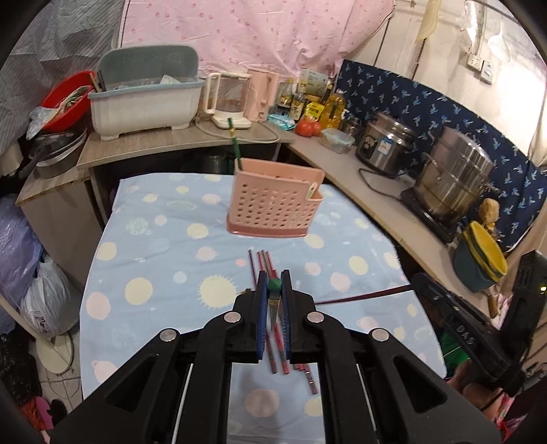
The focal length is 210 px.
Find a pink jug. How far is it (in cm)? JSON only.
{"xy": [263, 92], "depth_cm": 78.6}
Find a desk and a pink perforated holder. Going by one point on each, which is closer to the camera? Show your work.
Desk: pixel (144, 260), depth: about 32.9 cm
Pink perforated holder: pixel (275, 205), depth: about 40.8 cm
Depths: 32.9 < 40.8
Closer to the camera: desk
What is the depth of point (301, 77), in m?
1.06
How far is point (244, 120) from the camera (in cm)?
78.0
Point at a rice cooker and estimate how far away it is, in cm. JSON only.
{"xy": [386, 143], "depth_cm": 77.7}
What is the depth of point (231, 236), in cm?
43.3
